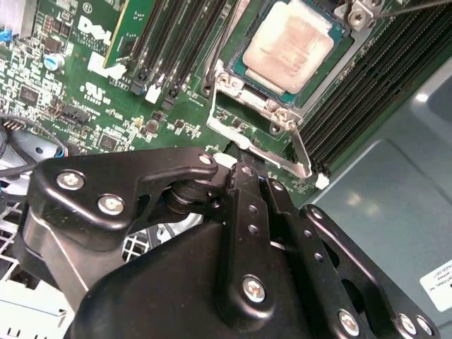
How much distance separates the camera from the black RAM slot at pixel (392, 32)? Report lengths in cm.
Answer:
Around 16.5 centimetres.
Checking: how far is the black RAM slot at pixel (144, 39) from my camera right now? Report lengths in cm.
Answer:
Around 16.4 centimetres.
